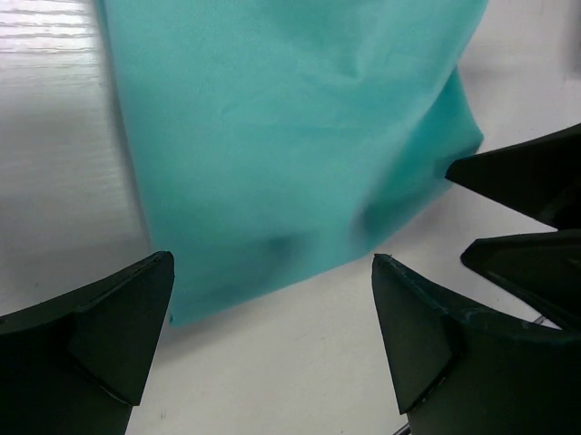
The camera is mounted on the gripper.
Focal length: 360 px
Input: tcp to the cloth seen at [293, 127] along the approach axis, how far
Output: ~8.6 centimeters
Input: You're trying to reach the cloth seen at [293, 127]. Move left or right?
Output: right
